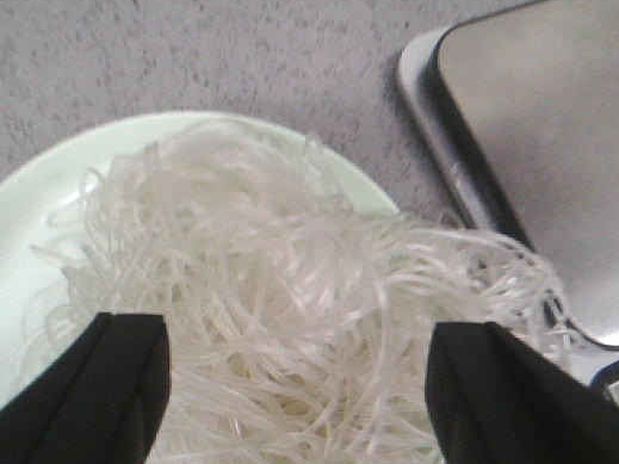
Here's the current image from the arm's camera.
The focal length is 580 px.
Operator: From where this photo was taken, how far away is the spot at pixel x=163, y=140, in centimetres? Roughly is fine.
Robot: 22 cm
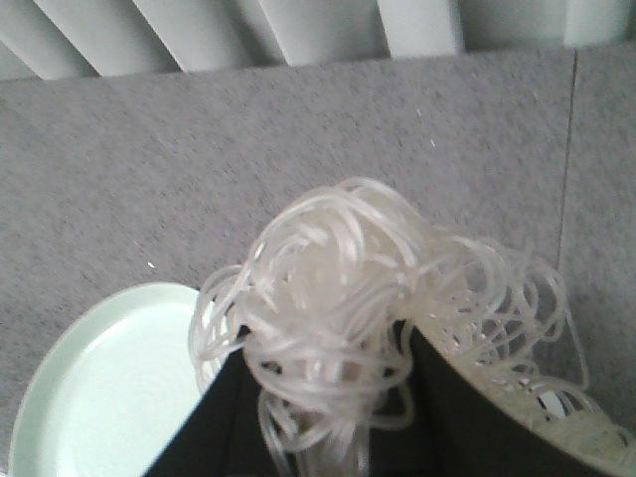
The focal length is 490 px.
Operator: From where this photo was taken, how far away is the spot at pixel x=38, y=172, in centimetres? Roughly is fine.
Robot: 56 cm
